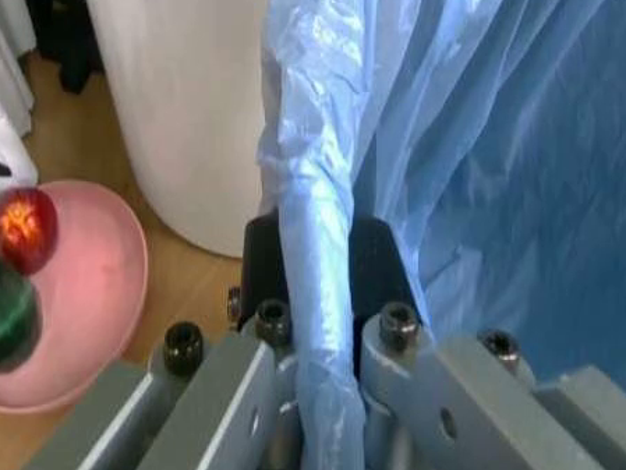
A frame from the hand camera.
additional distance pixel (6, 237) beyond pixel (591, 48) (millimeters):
236
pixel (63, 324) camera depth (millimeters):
476
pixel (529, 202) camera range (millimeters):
239
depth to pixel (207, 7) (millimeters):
320
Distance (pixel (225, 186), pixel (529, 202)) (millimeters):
288
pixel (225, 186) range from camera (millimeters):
448
